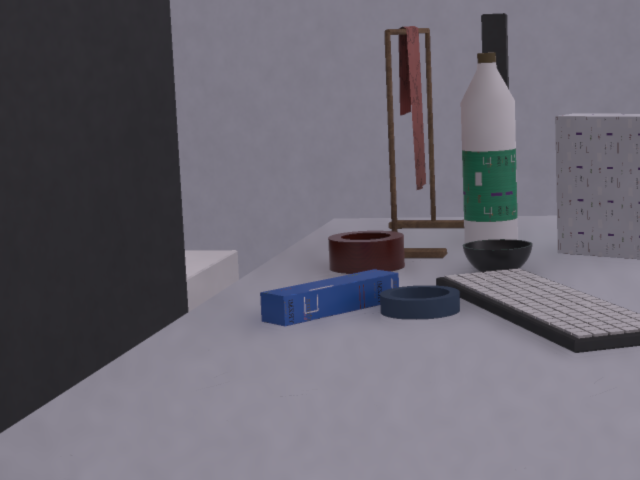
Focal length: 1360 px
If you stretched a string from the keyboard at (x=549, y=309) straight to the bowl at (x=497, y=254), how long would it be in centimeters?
31 cm.
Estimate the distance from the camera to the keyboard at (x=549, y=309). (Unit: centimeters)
162 cm.
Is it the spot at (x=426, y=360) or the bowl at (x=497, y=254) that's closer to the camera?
The spot at (x=426, y=360).
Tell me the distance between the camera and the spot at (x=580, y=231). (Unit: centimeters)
208 cm.
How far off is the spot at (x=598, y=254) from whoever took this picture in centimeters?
207 cm.
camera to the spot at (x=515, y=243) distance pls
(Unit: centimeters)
201 cm.
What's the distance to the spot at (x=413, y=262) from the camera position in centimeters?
209 cm.
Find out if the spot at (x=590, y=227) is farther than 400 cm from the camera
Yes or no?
No.
